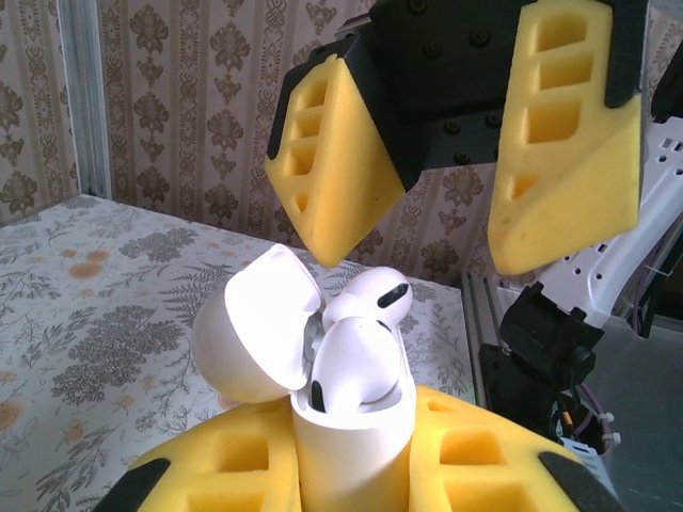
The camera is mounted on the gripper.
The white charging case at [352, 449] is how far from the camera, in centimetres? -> ~6.0 cm
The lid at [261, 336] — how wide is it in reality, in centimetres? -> ~2.6 cm
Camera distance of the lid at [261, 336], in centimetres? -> ~6.6 cm
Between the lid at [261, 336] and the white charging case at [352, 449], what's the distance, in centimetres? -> ~2.2 cm
